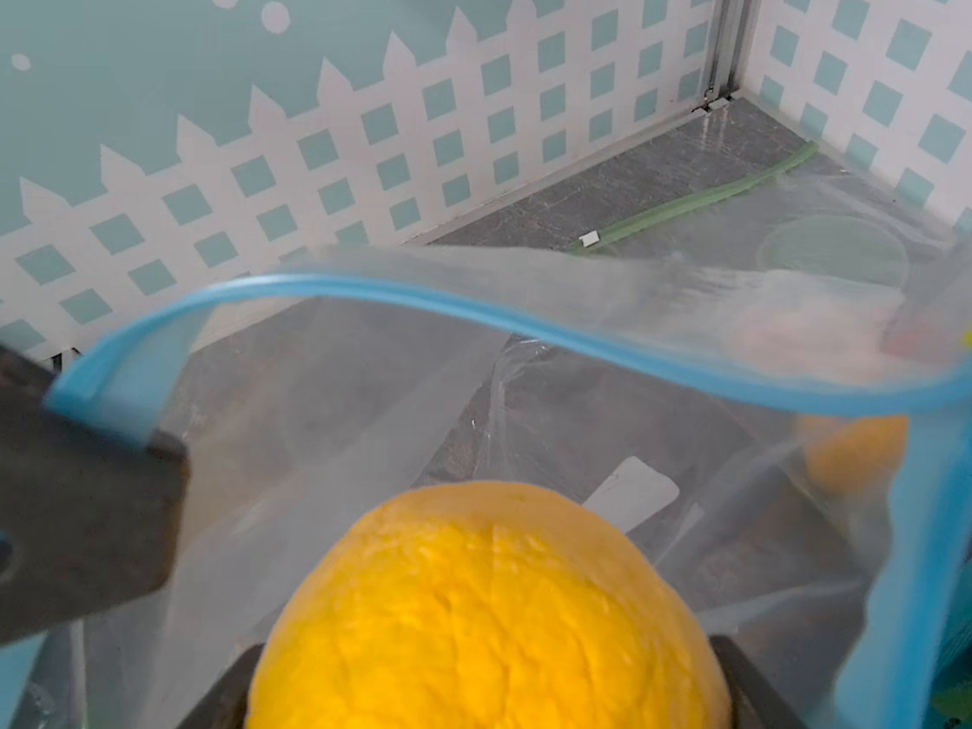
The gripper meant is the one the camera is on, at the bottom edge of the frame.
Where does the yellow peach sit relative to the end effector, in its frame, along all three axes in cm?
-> left by 0.0 centimetres; up by 1.9 centimetres; back by 1.0 centimetres
